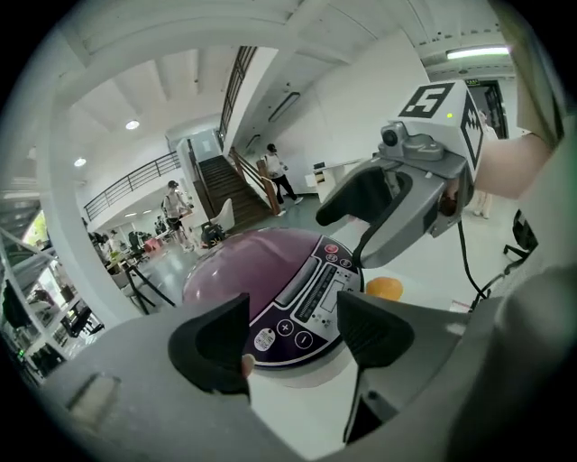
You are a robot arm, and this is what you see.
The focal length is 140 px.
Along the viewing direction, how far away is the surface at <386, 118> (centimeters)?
about 145 cm
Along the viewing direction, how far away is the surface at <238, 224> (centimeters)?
about 318 cm
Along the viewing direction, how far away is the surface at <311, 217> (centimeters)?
about 233 cm
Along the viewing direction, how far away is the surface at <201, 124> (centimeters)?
about 474 cm
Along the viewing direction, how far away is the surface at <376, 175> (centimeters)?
about 14 cm
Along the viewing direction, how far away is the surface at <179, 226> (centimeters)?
about 258 cm
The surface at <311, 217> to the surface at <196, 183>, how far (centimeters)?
about 222 cm
